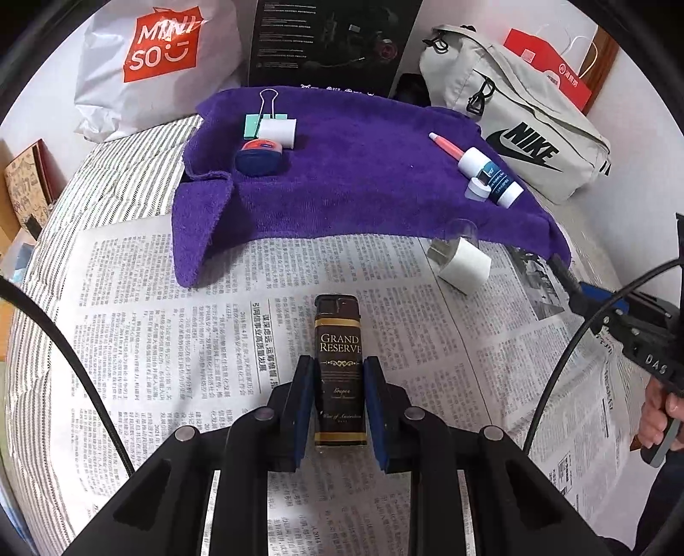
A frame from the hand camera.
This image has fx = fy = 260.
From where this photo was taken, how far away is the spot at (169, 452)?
Roughly 5.3cm.

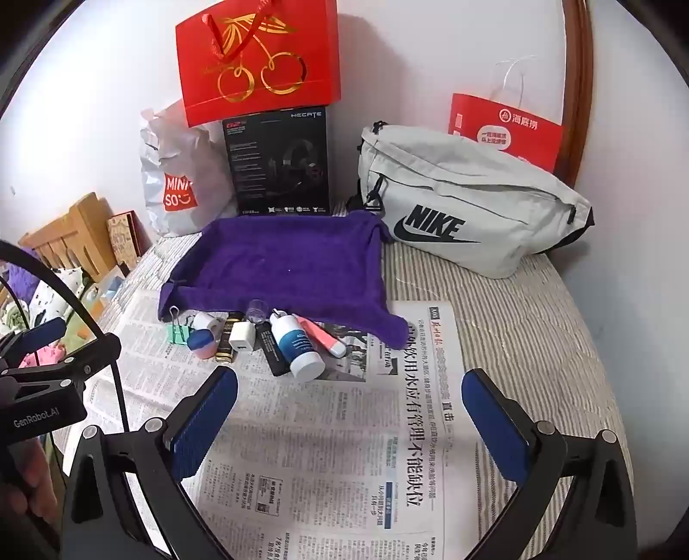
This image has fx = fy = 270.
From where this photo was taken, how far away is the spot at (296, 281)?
Roughly 39.1cm.

